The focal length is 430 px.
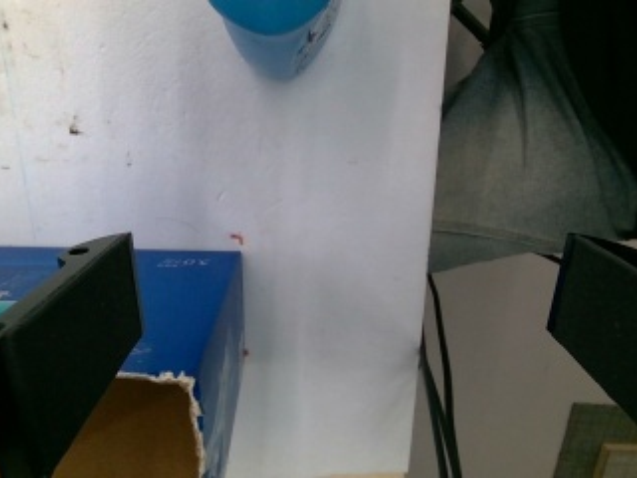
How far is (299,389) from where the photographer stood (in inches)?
14.33

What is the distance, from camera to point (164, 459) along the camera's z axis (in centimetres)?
25.7

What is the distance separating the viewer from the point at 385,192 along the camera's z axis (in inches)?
12.69

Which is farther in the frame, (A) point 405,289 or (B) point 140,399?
(A) point 405,289

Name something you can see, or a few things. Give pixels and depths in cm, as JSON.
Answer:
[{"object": "box", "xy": [184, 289], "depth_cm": 25.2}]

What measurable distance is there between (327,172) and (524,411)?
1.16m

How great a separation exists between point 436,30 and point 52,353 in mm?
303

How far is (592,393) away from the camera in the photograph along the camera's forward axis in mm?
1186

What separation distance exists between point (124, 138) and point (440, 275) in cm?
88.1

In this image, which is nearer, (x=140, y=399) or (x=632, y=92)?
(x=140, y=399)

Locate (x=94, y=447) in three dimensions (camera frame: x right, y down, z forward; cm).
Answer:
(-13.8, 12.9, 26.1)

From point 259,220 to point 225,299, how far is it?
89 millimetres

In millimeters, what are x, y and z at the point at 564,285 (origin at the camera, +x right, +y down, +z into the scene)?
(55, 11, 99)

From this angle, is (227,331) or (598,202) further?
(598,202)

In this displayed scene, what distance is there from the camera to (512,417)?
3.915 feet

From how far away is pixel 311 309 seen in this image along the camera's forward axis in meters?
0.34

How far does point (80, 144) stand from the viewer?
0.986ft

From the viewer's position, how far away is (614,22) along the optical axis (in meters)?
0.34
